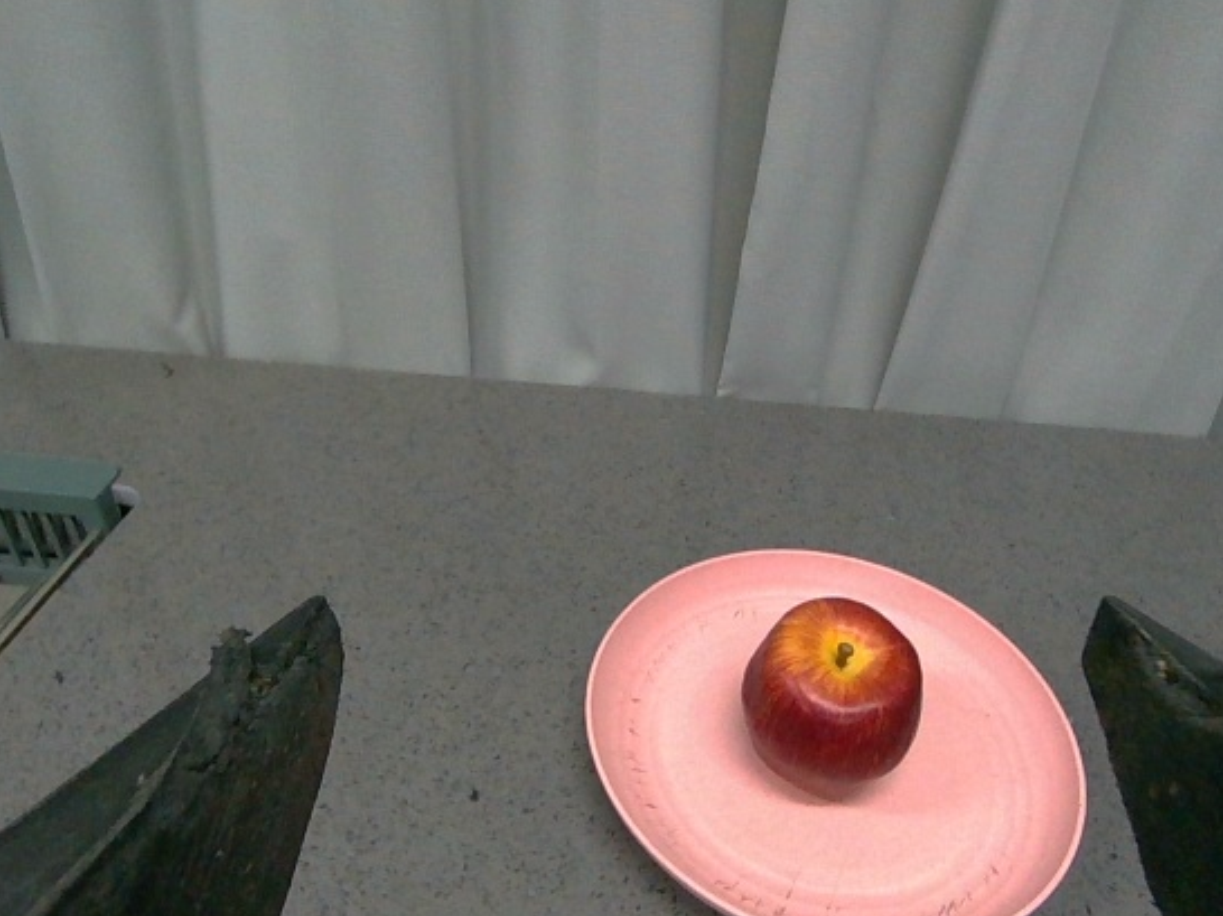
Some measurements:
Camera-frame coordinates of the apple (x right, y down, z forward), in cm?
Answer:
8.7, 9.5, 37.2
